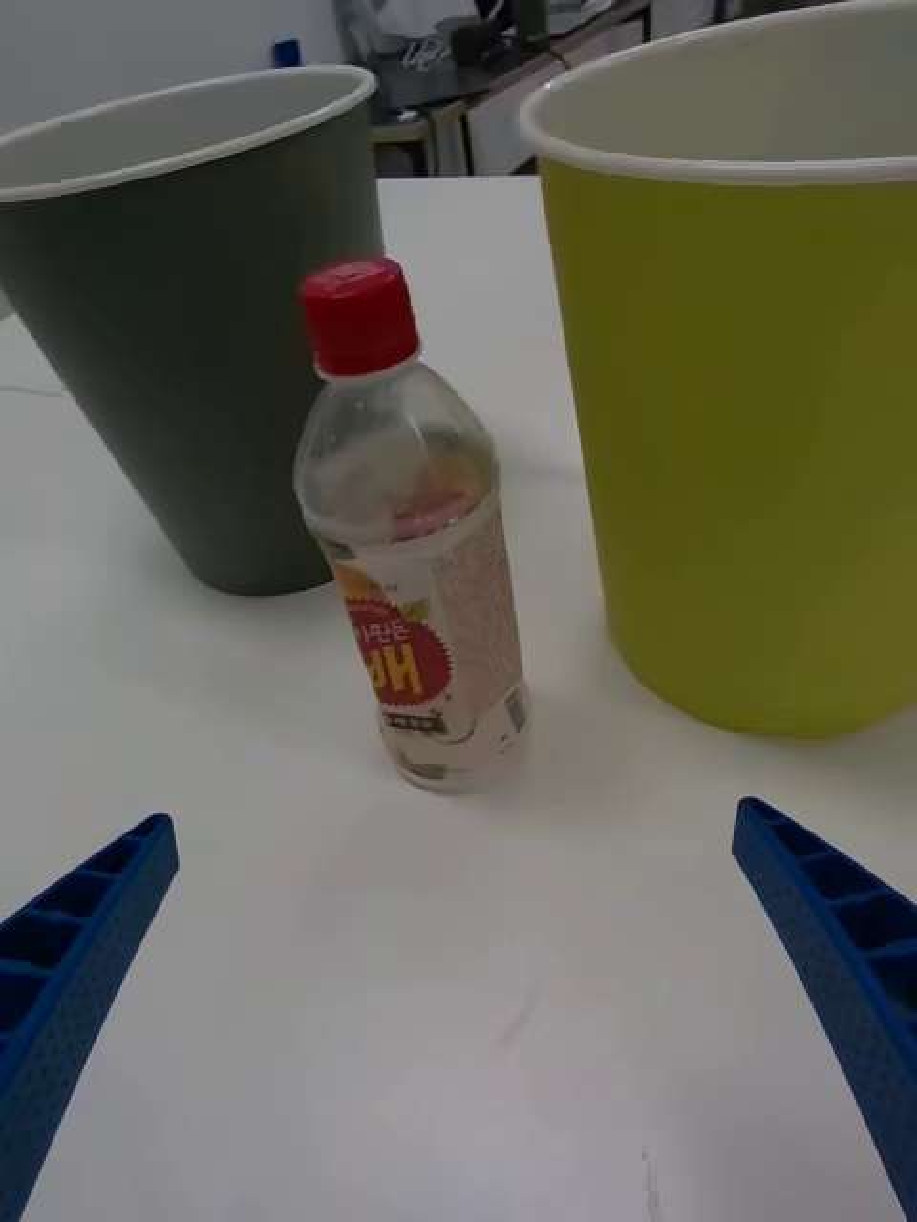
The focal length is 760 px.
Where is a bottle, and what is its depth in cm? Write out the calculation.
Pixel: (409, 547)
Endpoints: (323, 555), (497, 492)
Apparent size = √((497 - 323)² + (555 - 492)²) = 185 px
True size ≈ 6.0 cm
Depth = focal length × true size / apparent size = 760 × 6.0 / 185 = 24.6 cm
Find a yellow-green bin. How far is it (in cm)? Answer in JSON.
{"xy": [746, 375], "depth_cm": 19.9}
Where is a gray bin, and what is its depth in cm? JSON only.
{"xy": [201, 323], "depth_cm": 31.3}
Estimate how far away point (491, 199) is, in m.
0.924
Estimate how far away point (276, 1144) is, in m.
0.231
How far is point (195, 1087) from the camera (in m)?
0.247
